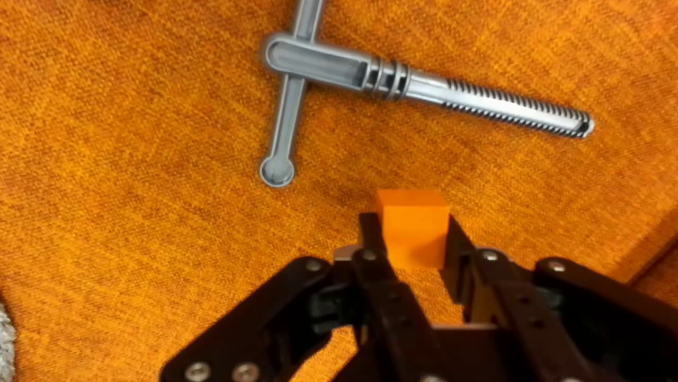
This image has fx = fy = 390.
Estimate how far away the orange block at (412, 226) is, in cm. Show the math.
True span ≈ 3.2 cm
Opposite edges: (411, 267), (413, 190)
Apparent span = sqrt((413 - 411)^2 + (267 - 190)^2) = 77 px
Distance from the camera = focal length * true span / apparent span = 390 * 3.2 / 77 = 16.2 cm
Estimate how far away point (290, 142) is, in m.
0.164
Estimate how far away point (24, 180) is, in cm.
16.6
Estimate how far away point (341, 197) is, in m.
0.188
